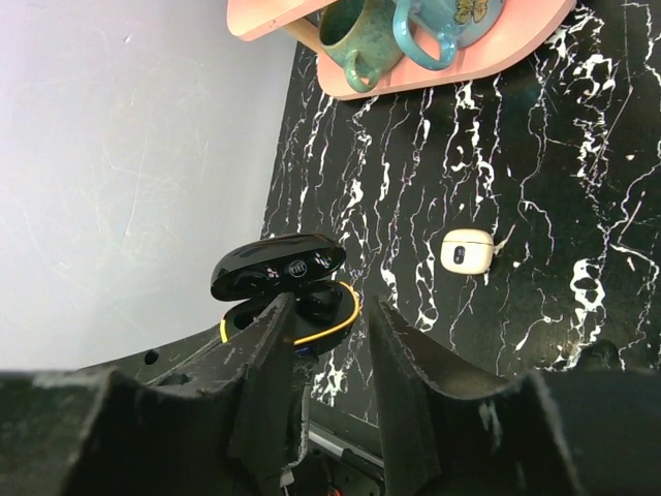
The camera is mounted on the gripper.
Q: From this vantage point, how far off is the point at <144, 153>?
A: I'd estimate 64.9 cm.
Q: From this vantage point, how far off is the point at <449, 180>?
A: I'd estimate 45.7 cm.
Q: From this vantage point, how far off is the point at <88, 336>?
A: I'd estimate 60.6 cm.
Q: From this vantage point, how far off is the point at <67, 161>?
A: I'd estimate 58.1 cm.
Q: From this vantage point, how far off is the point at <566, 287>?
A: I'd estimate 34.5 cm.
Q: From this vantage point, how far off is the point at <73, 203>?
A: I'd estimate 58.8 cm.
